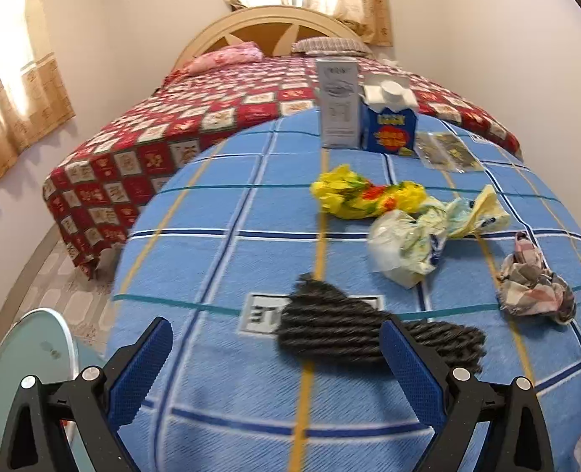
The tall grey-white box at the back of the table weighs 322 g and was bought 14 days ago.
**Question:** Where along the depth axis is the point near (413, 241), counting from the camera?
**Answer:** 17.4 cm.

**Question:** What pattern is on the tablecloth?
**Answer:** Plaid stripes

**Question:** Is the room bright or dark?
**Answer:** Bright

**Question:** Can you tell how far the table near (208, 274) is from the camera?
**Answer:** 19.7 cm.

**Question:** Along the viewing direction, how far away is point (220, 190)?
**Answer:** 28.5 cm.

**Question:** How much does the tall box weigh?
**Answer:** The tall box weighs 322 g.

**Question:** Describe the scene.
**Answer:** A gripper with dark blue pads reaches over a table with a blue checked cloth, where crumpled wrappers, a dark crumpled cloth-like item and a few containers are spread out. Behind the table is a bed with a red and white patterned cover and a curved wooden headboard. Patterned curtains hang at the sides of the room.

